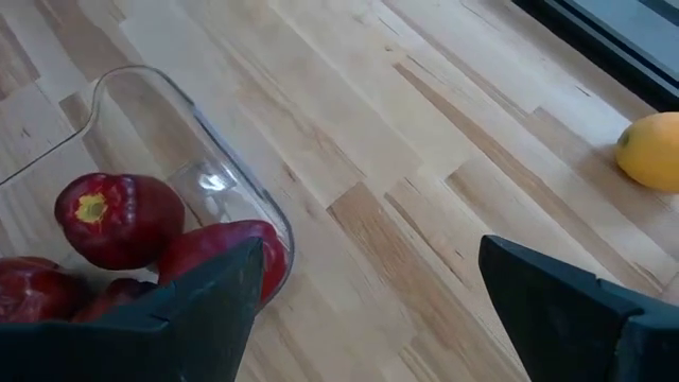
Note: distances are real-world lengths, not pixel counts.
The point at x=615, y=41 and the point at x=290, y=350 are 0.379 m apart.
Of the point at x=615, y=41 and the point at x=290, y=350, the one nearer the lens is the point at x=290, y=350.
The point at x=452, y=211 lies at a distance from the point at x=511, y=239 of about 0.050 m.
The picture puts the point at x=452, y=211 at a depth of 0.278 m.
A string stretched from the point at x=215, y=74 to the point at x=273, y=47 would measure 0.062 m.
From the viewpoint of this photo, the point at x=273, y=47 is 0.337 m away.
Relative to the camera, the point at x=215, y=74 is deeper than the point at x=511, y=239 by 0.061 m.
